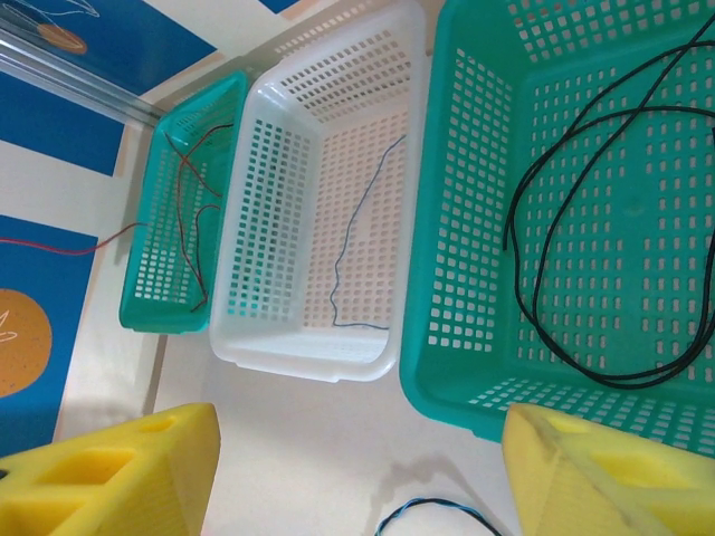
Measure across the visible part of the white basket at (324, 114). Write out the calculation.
Actual span ~ 35.3 cm
Edges: (300, 376), (337, 29)
Span in the image = sqrt((337 - 300)**2 + (376 - 29)**2) = 349 px
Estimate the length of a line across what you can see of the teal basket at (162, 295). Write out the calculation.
Actual span ~ 35.3 cm
Edges: (161, 331), (202, 90)
Span in the image = sqrt((202 - 161)**2 + (331 - 90)**2) = 244 px
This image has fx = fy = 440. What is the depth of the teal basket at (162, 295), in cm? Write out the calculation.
Distance from the camera = focal length * actual span / span in the image = 440 * 35.3 / 244 = 63.7 cm
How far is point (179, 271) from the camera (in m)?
0.728
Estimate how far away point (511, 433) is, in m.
0.090
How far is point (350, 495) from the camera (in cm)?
45.5
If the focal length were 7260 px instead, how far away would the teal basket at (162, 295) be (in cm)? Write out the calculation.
Distance from the camera = focal length * actual span / span in the image = 7260 * 35.3 / 244 = 1050.3 cm
